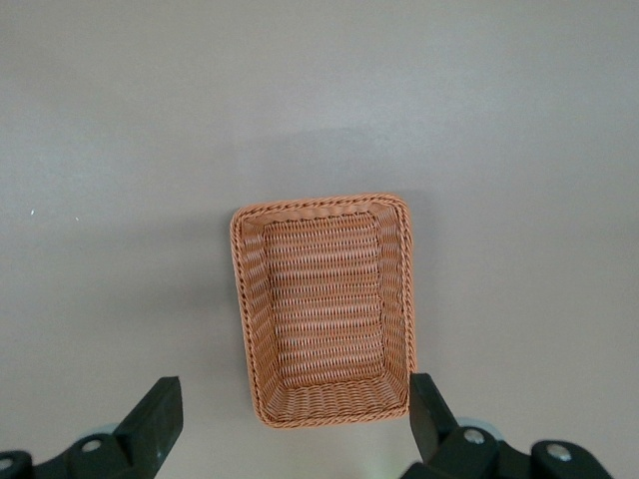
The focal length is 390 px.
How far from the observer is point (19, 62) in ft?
1.724

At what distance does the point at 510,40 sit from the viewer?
1.724 feet

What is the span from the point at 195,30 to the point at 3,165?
1.109ft

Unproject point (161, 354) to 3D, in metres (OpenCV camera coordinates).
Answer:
(-0.254, 0.180, 0.607)

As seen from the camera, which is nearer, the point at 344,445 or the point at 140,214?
the point at 140,214

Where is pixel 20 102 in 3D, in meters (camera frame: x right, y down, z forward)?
(-0.422, -0.194, 0.535)

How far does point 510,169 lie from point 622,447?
0.522 metres

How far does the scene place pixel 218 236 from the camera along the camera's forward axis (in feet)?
1.882

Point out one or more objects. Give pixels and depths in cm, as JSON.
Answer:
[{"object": "basket", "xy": [324, 310], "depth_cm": 59.4}]

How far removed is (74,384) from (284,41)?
0.616m

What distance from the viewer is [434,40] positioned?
1.721 ft

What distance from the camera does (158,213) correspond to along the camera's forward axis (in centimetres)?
56.7

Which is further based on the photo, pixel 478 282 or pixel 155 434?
pixel 478 282

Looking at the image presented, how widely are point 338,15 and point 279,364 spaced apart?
20.39 inches

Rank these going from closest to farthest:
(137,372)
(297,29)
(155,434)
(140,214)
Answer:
(155,434), (297,29), (140,214), (137,372)

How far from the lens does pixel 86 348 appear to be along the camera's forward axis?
0.603 m

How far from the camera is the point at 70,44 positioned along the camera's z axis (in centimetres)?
52.2

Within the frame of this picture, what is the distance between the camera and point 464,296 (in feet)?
1.965
